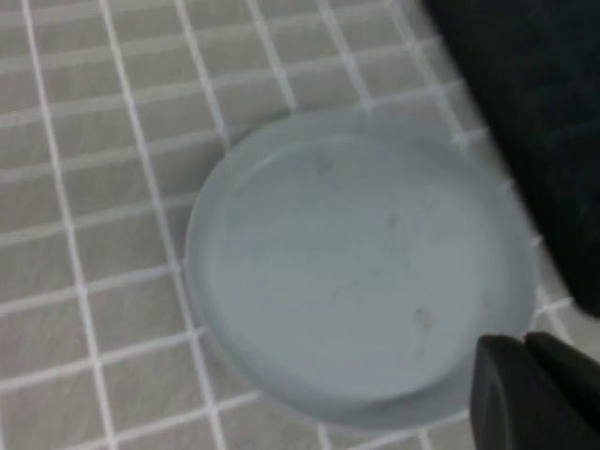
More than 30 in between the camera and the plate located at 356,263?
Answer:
No.
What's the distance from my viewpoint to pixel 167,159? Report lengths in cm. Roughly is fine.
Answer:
It's roughly 36 cm from the lens.
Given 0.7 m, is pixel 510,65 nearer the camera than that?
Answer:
Yes.
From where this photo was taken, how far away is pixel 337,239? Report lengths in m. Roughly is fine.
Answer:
Maybe 0.35 m.
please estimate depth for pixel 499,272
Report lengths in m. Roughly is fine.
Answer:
Its depth is about 0.35 m.
